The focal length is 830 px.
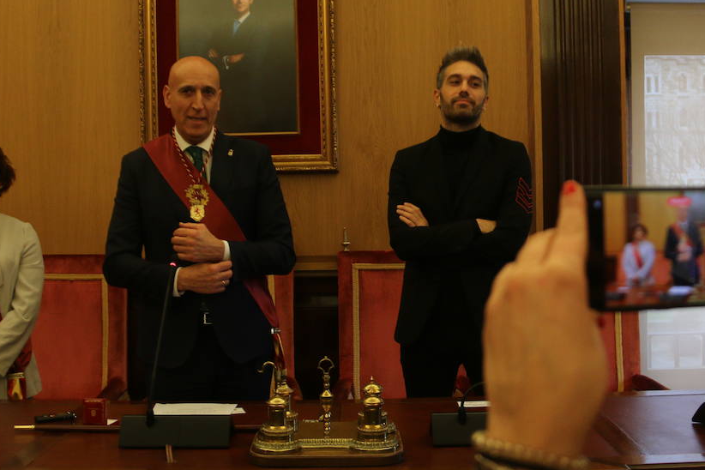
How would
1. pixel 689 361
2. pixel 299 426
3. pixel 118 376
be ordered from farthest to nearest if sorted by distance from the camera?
pixel 689 361, pixel 118 376, pixel 299 426

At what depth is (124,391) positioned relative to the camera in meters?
3.36

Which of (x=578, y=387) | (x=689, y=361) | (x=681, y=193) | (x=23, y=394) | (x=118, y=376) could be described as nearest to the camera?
(x=578, y=387)

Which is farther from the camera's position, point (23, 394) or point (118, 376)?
point (118, 376)

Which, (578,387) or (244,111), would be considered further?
(244,111)

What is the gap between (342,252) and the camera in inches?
139

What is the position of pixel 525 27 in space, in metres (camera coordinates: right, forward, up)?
(0.82, 3.94, 0.99)

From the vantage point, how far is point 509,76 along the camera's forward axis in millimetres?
3952

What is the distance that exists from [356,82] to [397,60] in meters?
0.22

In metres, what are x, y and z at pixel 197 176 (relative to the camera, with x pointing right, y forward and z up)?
(-0.54, 2.85, 0.20)

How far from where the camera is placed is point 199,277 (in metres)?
2.56

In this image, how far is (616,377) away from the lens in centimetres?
321

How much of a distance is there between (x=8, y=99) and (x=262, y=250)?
2.00m

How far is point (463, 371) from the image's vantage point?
3264 millimetres

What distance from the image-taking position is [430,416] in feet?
6.70

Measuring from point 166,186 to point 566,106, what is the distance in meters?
2.02

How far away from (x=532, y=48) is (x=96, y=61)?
6.87ft

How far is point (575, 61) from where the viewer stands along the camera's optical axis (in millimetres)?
3912

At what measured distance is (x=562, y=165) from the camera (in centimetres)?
390

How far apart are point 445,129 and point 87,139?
191 centimetres

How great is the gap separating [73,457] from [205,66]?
4.89ft

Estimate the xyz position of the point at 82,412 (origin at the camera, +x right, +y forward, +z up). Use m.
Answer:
(-0.72, 2.19, -0.47)

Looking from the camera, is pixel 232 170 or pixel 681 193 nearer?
pixel 681 193
